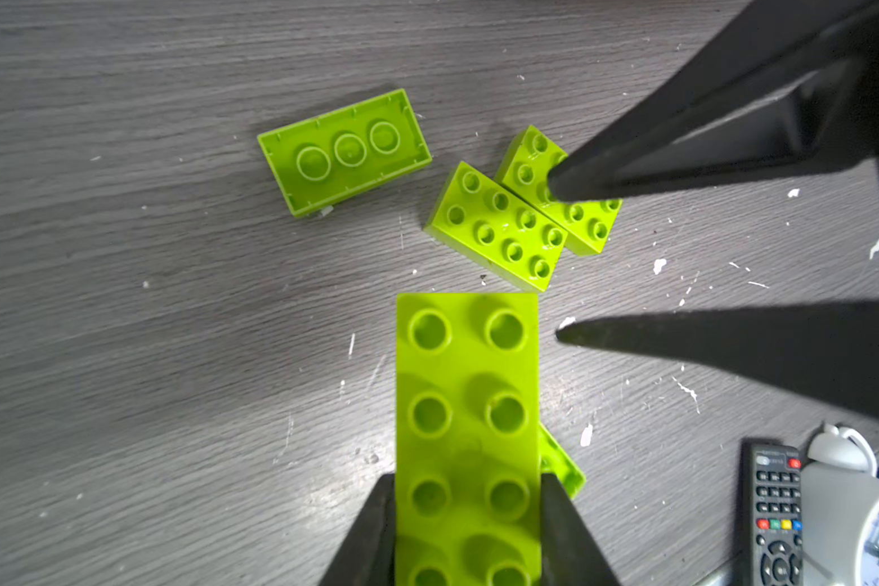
Determine whether the small lime brick at (483, 221) is narrower than 0.6 inches.
1) No
2) Yes
=> 1
longest dimension the small lime brick at (483, 221)
1) 1.3 inches
2) 2.5 inches
3) 0.7 inches
=> 2
